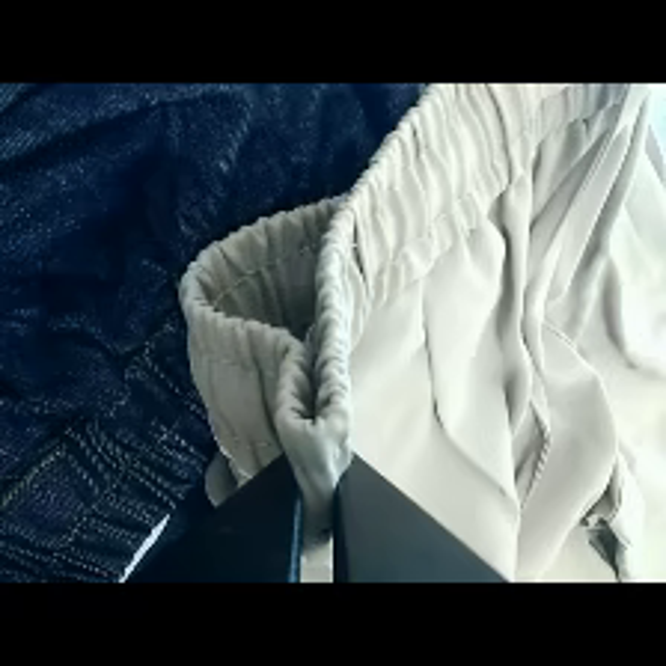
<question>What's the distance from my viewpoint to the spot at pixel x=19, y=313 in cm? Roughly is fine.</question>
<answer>about 17 centimeters</answer>
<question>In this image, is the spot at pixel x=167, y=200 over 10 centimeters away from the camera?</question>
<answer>yes</answer>
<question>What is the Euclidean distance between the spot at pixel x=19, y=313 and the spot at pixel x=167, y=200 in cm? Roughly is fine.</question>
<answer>about 5 centimeters</answer>
